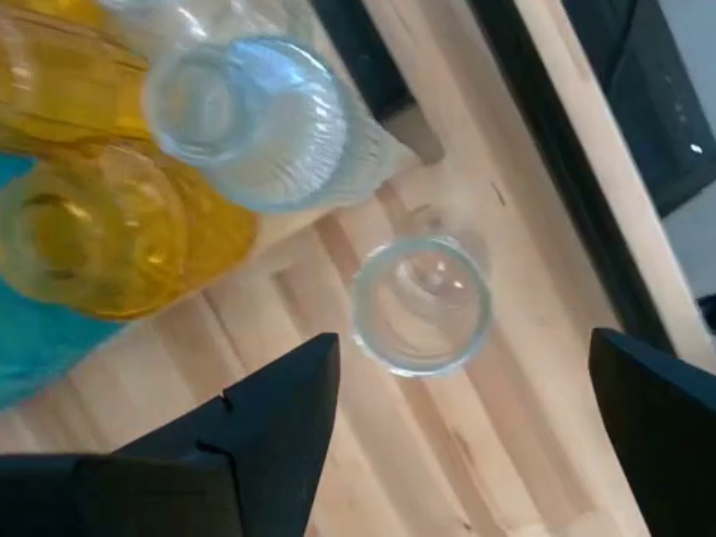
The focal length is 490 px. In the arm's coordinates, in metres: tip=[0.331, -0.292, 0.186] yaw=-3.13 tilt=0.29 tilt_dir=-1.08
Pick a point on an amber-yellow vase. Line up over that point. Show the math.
Amber-yellow vase: pixel (117, 233)
Where the gripper would land: (472, 310)
Gap right in the image ≈ -0.122 m
Gap up in the image ≈ 0.024 m
Image right, in the arm's axes = (cos(yaw), sin(yaw)) = (cos(-3.13), sin(-3.13)) = (-1.000, -0.012)
Image up, in the arm's axes = (-sin(yaw), cos(yaw)) = (0.012, -1.000)
Move = gap right · image right + gap up · image up = -0.122 · (-1.000, -0.012) + 0.024 · (0.012, -1.000) = (0.122, -0.023) m
Goal = tip + move = (0.331, -0.292) + (0.122, -0.023) = (0.453, -0.315) m
Length of the move = √(0.122² + (-0.023)²) = 0.124 m
Already lined up (within 0.02 m)? 0.124 ≥ 0.02, so no
